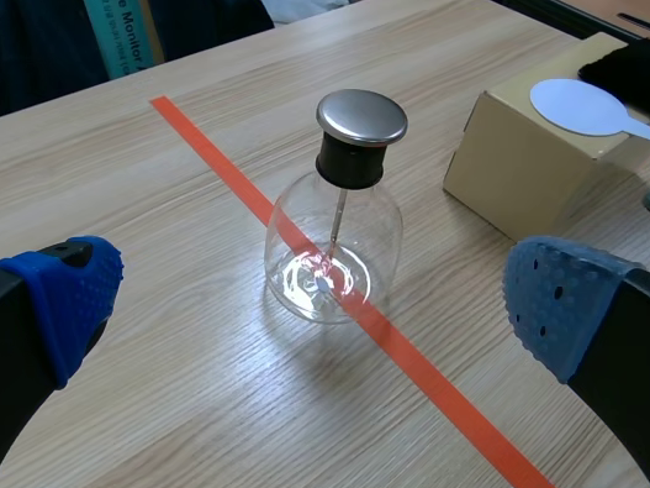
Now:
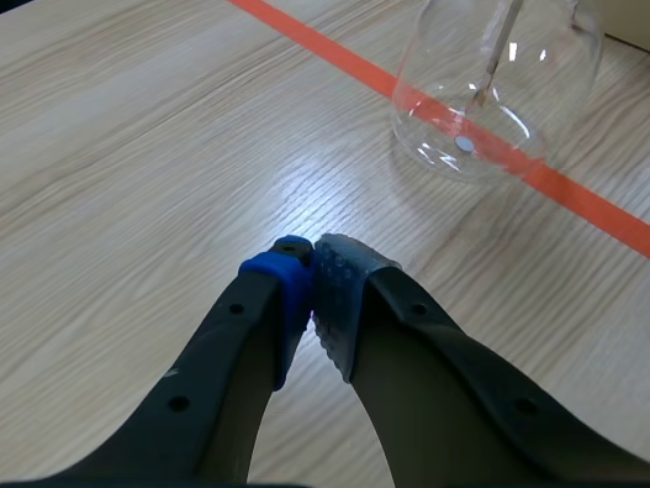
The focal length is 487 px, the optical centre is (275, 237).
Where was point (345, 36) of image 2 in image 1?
[261, 176]
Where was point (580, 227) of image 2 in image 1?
[388, 366]
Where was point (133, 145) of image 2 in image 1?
hidden
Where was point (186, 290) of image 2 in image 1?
[82, 381]
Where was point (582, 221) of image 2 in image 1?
[391, 362]
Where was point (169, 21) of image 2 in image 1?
[126, 144]
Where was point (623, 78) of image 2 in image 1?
[463, 242]
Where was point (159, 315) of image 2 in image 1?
[57, 398]
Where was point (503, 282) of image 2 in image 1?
[316, 404]
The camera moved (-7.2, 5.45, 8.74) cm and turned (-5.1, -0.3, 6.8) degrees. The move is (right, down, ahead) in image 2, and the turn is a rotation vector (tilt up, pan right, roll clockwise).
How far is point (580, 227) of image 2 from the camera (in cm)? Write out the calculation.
In image 1: (388, 366)
Lens distortion: small
Without the rotation = (388, 366) rotated by (5.1, 0.3, -6.8) degrees = (400, 307)
Parallax in x = 400 - 580 = -180 px
Pixels from centre = 400 - 275 = 125 px
Depth = (focal length * move right - pixels from centre * move ahead) / parallax = (487 * (-7.2) - 125 * 8.74) / (-180) = (-3506.4 - 1092.5) / (-180) = -4598.9 / (-180) = 25.5 cm
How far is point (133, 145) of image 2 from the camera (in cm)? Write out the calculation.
In image 1: hidden, so can't triangulate
Depth by eye ~ 30.3 cm
